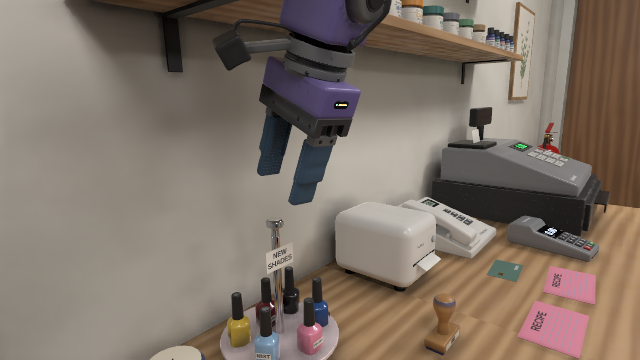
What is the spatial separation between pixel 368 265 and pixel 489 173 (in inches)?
21.21

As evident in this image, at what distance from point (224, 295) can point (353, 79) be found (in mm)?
505

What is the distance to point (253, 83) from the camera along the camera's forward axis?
0.593 metres

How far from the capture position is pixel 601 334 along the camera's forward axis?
0.549m

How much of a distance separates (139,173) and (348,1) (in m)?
0.336

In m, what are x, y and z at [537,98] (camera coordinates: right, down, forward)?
(1.332, -0.499, 2.260)

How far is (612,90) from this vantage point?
218.5 cm

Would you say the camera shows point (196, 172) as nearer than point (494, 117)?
Yes

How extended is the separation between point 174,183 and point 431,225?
0.462 metres

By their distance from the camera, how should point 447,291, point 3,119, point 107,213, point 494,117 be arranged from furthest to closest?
point 494,117 → point 447,291 → point 107,213 → point 3,119

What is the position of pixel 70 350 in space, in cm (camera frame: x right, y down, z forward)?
(-29.5, 20.1, 43.6)

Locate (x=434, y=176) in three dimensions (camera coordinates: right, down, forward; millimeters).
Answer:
(371, -11, 1197)

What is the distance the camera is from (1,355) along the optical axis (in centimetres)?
38.6

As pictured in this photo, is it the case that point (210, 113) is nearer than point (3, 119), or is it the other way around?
point (3, 119)

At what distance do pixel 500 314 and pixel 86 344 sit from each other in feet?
1.970

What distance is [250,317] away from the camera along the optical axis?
0.573m

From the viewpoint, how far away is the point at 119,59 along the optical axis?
43.8cm

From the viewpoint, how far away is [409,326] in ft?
1.897

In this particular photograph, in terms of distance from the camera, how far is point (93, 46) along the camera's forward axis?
1.364ft

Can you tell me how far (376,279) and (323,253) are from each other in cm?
12.7

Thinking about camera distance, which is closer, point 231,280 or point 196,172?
point 196,172

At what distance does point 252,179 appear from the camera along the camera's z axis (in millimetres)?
616

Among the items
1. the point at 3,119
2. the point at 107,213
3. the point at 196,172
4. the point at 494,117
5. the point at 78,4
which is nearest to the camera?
the point at 3,119
